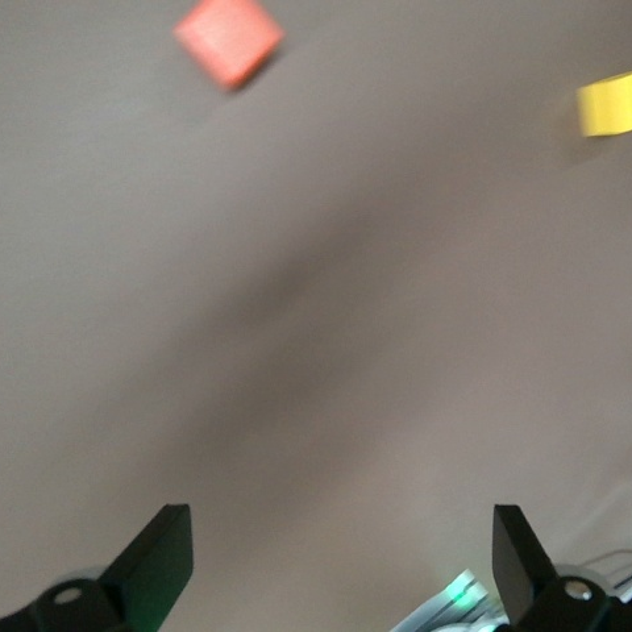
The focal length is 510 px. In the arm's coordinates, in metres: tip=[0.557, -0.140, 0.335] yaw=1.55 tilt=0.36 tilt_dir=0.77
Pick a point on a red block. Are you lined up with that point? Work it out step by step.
Red block: pixel (231, 36)
Going straight down, the gripper lands at: (270, 274)
Offset right in the picture ≈ -0.014 m
Offset up in the picture ≈ 0.191 m
Picture right, in the arm's axes = (cos(yaw), sin(yaw)) = (cos(1.55), sin(1.55)) = (0.021, 1.000)
Picture up, in the arm's axes = (-sin(yaw), cos(yaw)) = (-1.000, 0.021)
Move = offset right × picture right + offset up × picture up = -0.014 × (0.021, 1.000) + 0.191 × (-1.000, 0.021) = (-0.191, -0.010) m
New position = tip + move = (0.557, -0.140) + (-0.191, -0.010) = (0.366, -0.150) m
Length of the move = √((-0.191)² + (-0.010)²) = 0.191 m
Lined up (within 0.02 m)? 0.191 ≥ 0.02, so no
